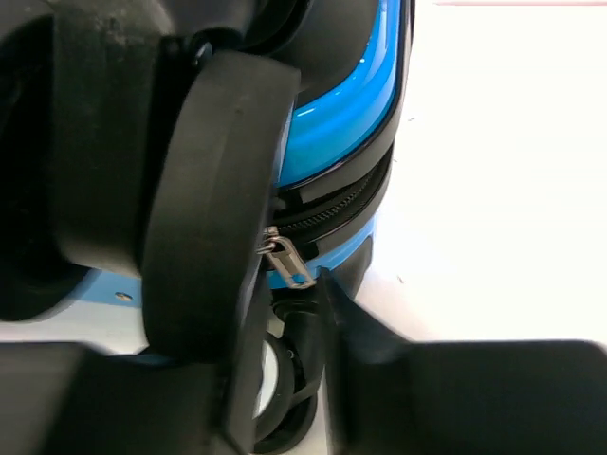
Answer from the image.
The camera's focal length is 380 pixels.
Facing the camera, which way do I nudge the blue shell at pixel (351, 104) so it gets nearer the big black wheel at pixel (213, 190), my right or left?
right
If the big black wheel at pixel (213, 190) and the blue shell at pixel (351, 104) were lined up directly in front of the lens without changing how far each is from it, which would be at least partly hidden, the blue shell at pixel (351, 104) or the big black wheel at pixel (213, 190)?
the blue shell
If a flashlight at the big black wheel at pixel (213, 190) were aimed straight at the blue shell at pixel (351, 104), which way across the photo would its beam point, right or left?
right
